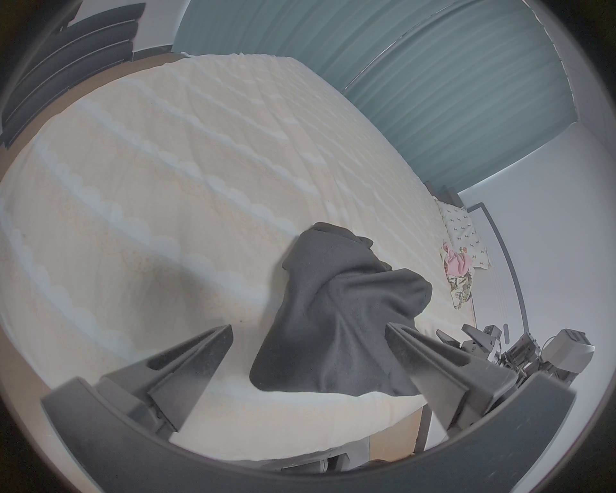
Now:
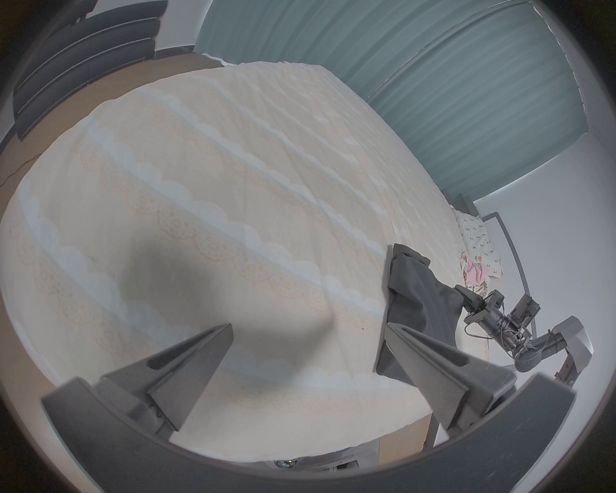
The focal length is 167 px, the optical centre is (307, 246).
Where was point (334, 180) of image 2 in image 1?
[242, 155]
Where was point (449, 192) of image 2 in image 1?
[433, 184]
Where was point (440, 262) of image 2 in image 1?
[409, 250]
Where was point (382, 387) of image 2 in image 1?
[282, 399]
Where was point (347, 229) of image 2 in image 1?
[241, 204]
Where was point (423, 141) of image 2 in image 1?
[403, 132]
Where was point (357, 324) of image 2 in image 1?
[232, 315]
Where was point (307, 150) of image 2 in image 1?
[217, 129]
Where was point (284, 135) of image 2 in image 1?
[194, 118]
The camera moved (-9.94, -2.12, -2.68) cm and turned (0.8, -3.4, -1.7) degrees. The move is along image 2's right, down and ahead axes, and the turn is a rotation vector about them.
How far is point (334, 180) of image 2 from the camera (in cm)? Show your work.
Match in image 1: (242, 155)
Lens distortion: too large to triangulate
Depth by eye ≈ 20.9 cm
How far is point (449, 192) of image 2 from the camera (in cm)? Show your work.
Match in image 1: (433, 184)
Lens distortion: too large to triangulate
Depth by eye ≈ 152.3 cm
